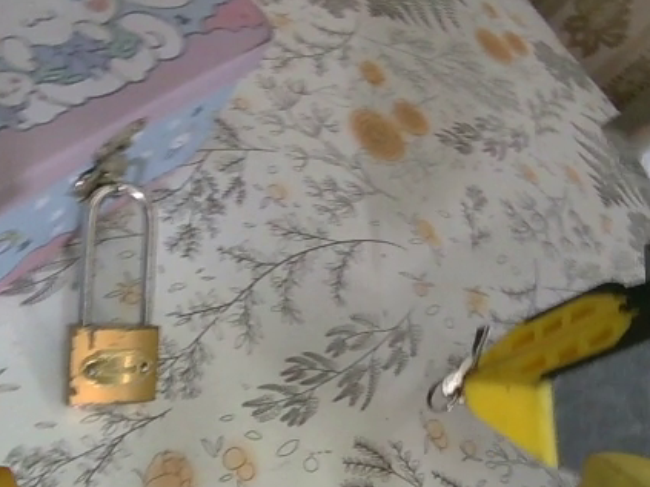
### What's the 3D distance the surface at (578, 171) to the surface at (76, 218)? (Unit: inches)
approximately 15.8 in

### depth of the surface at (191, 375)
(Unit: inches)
approximately 8.6 in

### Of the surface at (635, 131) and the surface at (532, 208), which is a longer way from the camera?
the surface at (532, 208)

